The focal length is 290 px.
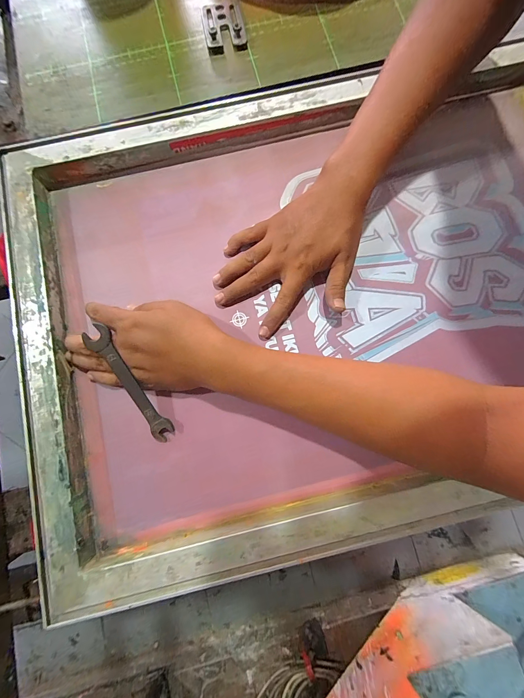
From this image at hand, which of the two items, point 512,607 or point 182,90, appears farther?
point 512,607

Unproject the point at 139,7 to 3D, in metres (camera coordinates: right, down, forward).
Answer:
(-0.164, -0.458, 0.387)

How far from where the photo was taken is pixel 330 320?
0.998 feet

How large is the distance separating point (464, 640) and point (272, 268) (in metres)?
1.15

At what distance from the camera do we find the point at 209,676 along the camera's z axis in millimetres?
936

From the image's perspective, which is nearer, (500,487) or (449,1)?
(500,487)

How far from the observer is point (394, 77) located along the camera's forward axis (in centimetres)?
25.3

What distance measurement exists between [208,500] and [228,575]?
6.0 centimetres

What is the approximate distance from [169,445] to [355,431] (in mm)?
177

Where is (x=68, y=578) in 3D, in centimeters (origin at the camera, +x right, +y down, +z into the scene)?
(-16.1, 19.2, 24.0)

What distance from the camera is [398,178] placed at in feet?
1.08

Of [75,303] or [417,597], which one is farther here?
[417,597]

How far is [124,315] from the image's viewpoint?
0.865ft

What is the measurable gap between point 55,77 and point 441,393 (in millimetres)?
577

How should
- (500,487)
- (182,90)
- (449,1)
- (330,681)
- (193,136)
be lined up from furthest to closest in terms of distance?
(330,681)
(182,90)
(193,136)
(449,1)
(500,487)

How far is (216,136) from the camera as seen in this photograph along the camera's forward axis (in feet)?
1.06

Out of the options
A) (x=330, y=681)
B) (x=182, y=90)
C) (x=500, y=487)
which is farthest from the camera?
(x=330, y=681)

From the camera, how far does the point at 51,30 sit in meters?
0.38

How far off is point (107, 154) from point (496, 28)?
381 millimetres

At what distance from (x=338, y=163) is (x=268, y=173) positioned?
0.326ft

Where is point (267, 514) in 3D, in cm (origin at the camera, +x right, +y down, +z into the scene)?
(0.6, 15.5, 26.9)

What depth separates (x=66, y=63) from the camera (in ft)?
1.22

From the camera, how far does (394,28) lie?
367mm
